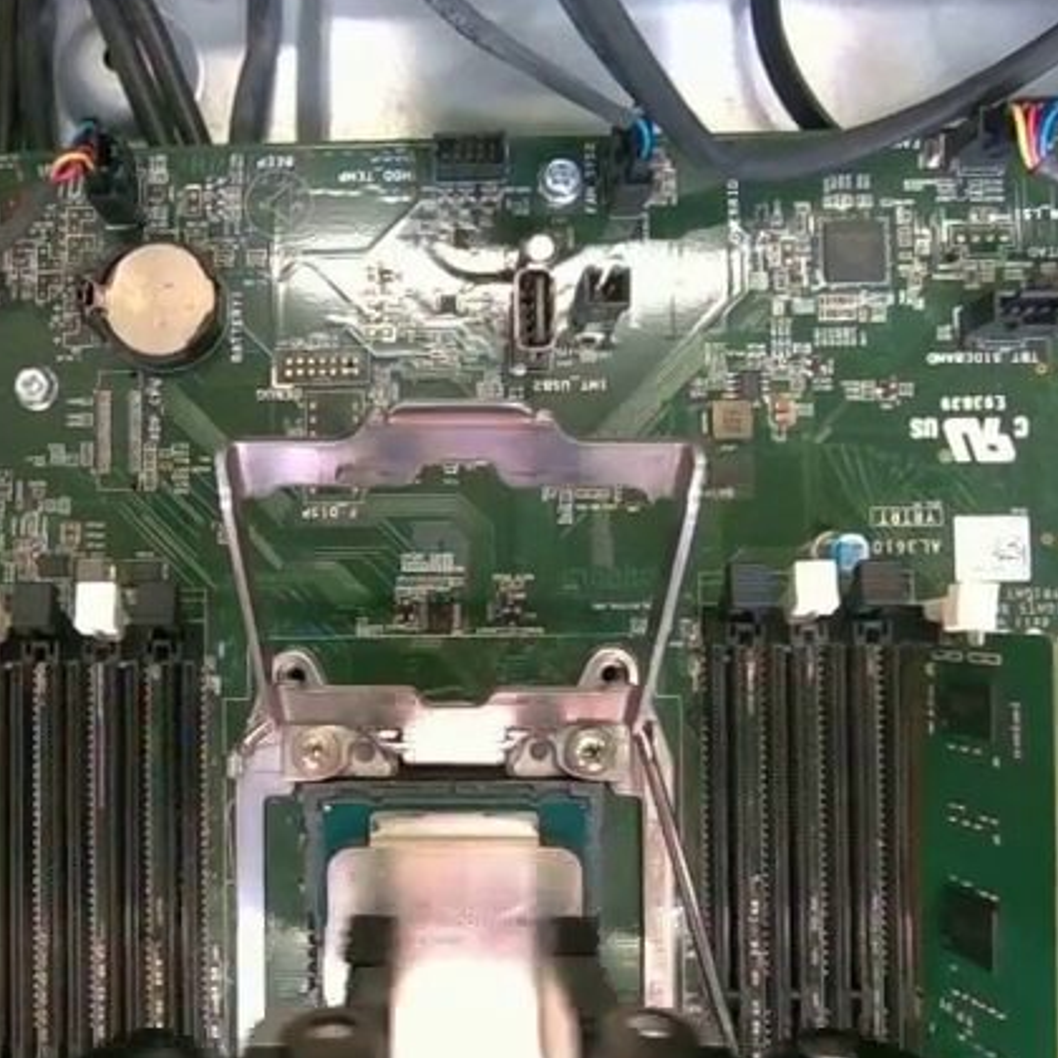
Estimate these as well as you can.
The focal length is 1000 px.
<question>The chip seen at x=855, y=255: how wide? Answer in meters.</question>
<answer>About 0.011 metres.</answer>
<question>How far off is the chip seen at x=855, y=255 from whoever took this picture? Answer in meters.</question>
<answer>Close to 0.175 metres.</answer>
